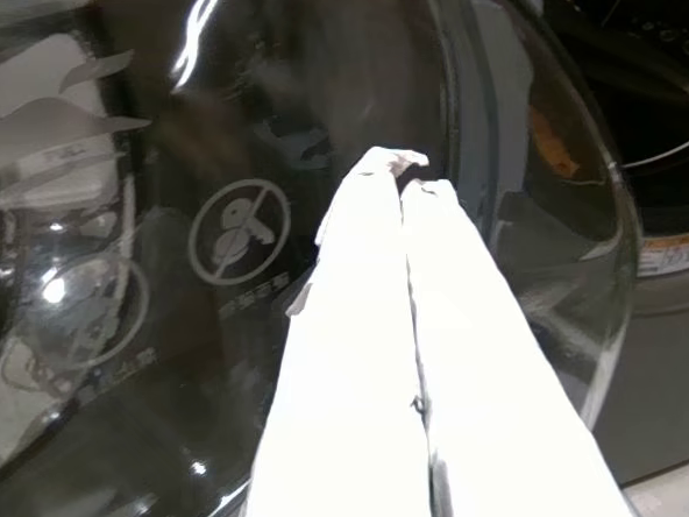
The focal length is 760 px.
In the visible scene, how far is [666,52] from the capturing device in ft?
3.15

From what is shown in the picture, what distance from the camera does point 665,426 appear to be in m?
0.81

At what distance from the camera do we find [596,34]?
3.310 ft

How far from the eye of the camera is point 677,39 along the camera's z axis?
0.95 m
